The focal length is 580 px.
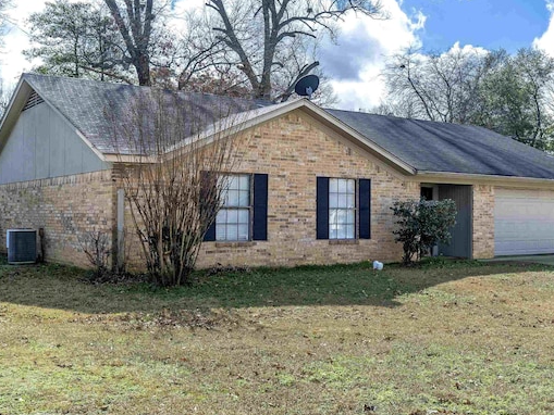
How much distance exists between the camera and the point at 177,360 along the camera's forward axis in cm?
567

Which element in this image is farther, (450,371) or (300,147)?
(300,147)

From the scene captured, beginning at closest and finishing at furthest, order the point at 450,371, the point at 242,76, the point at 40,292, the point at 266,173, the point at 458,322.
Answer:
1. the point at 450,371
2. the point at 458,322
3. the point at 40,292
4. the point at 266,173
5. the point at 242,76

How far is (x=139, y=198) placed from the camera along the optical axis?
36.4 feet

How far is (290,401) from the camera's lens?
449 cm

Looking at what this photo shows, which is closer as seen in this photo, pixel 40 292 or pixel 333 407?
pixel 333 407

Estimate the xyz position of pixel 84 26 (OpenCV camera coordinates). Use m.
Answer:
(-8.53, -8.04, 26.01)

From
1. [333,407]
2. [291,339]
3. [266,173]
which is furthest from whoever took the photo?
[266,173]

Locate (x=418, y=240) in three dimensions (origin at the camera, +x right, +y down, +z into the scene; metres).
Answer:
(3.43, 0.80, 13.89)

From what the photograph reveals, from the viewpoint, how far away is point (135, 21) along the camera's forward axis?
26924mm

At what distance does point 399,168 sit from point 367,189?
3.58ft

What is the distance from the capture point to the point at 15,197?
16.3m

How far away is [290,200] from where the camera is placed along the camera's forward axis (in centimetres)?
1317

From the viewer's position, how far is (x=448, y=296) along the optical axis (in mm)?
10238

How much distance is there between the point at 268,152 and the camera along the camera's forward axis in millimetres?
12912

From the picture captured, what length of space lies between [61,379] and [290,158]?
8.96m

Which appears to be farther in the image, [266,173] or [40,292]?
[266,173]

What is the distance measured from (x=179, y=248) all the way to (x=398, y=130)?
10985 millimetres

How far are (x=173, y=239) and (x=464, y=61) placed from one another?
3339 cm

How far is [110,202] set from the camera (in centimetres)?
1130

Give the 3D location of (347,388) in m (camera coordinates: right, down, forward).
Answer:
(0.59, 1.52, 4.83)

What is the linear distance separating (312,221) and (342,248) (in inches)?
41.9

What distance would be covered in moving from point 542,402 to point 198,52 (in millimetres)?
25344
